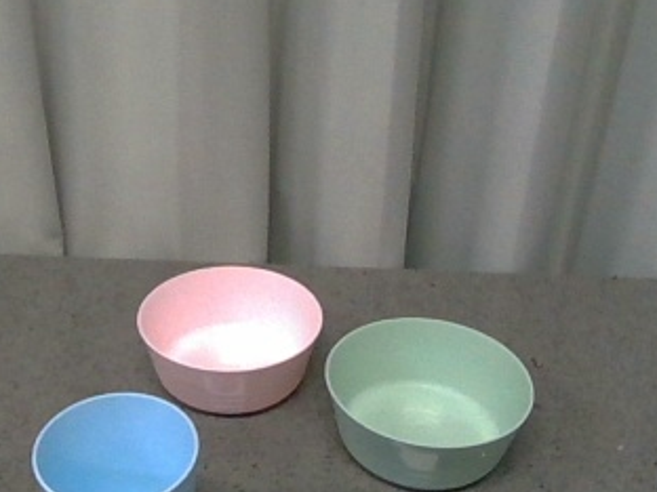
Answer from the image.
> Teleop here, how wide is the pink bowl at (226,333) so I can set the jaws?
0.115 m
> As seen in the photo, which lies farther from the camera: the pink bowl at (226,333) or the blue cup at (114,459)?
the pink bowl
> How far away does the pale green bowl at (432,398) sit from the point where this was shot?
0.541 m
